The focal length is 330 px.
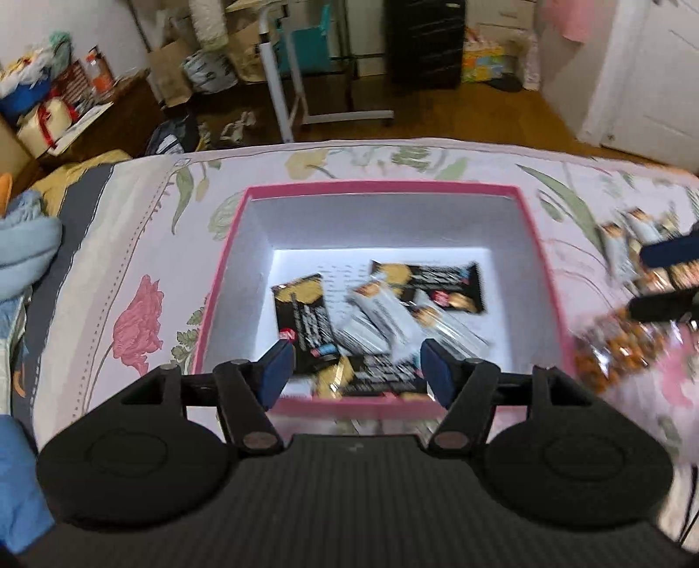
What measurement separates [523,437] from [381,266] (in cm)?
31.2

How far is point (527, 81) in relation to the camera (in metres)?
1.375

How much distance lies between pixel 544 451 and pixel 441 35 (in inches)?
61.78

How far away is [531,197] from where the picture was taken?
42.5 centimetres

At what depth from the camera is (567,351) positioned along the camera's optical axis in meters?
0.207

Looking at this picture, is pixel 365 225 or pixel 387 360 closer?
pixel 387 360

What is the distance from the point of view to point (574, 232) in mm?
384

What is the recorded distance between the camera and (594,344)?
28.1cm

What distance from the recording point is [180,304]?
0.389 m

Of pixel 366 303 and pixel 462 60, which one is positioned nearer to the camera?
pixel 366 303

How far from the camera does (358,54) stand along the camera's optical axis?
138.7 cm

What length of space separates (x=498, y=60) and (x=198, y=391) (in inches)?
74.83

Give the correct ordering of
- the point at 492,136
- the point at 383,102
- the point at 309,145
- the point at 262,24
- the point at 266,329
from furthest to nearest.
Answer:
the point at 383,102
the point at 492,136
the point at 262,24
the point at 309,145
the point at 266,329

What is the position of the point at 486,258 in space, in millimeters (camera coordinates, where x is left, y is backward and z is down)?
(-162, -375, -14)

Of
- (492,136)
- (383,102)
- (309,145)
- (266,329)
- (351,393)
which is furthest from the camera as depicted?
(383,102)

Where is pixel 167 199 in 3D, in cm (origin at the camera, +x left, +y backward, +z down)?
(33.5, -50.8, -12.7)

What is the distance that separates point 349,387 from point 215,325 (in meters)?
0.130

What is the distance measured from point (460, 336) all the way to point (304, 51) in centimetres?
129.0

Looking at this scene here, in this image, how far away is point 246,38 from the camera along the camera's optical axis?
1.033m

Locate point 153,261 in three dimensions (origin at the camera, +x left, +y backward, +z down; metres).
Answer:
(0.307, -0.434, -0.013)

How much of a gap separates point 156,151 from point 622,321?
1.164 m

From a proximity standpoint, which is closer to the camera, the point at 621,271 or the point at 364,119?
the point at 621,271

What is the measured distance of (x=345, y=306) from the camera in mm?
355
